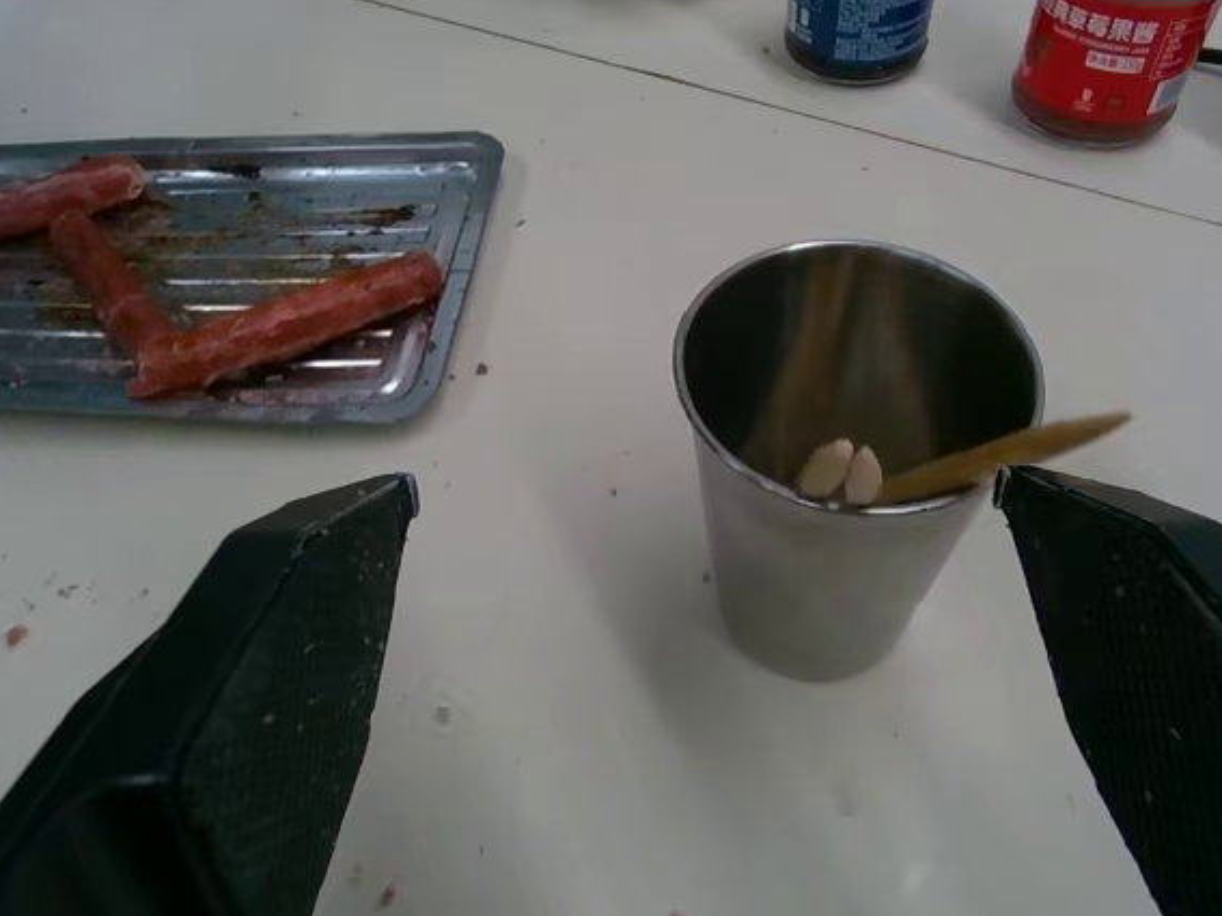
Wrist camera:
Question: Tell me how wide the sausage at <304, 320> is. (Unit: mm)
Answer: It's about 18 millimeters across.

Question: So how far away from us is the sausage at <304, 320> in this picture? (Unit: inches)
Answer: About 10.0 inches.

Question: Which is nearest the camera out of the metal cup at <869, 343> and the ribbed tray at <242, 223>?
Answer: the metal cup

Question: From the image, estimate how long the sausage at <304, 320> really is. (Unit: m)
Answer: Probably 0.093 meters.

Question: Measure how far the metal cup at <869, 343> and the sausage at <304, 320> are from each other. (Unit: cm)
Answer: The distance is about 16.9 centimeters.

